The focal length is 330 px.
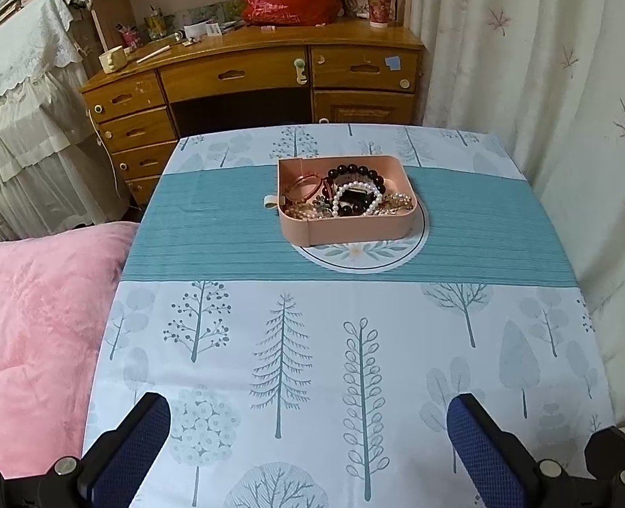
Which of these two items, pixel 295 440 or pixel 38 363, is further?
pixel 38 363

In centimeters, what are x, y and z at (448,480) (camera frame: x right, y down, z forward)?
(13.7, 21.4, 24.6)

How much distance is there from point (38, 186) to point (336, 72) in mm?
1333

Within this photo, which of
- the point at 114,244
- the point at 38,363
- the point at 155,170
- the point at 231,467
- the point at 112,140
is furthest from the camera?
the point at 155,170

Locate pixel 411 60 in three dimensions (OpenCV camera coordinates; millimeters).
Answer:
(307, -618, 880)

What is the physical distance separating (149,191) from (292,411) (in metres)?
1.319

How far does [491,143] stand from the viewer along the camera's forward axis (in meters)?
0.587

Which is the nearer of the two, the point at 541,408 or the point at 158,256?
the point at 541,408

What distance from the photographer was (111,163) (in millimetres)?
1181

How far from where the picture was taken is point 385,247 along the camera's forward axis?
424 mm

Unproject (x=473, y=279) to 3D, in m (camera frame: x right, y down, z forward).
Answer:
(0.207, 0.027, 0.388)

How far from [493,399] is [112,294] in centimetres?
68.6

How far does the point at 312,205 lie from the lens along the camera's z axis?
469mm

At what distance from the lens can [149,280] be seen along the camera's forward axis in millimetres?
410

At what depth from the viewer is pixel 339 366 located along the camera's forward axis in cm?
32.8

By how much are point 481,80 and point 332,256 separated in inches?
22.23

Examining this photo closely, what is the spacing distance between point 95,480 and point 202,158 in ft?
1.934

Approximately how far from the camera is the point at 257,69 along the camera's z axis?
933mm

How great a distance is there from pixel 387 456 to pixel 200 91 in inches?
44.76

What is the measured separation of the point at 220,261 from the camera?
1.383 feet

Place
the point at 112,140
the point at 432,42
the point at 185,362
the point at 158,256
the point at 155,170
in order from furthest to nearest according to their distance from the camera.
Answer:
the point at 155,170, the point at 112,140, the point at 432,42, the point at 158,256, the point at 185,362

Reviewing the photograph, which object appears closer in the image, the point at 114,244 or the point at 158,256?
the point at 158,256

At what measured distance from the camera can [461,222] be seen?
0.448 metres
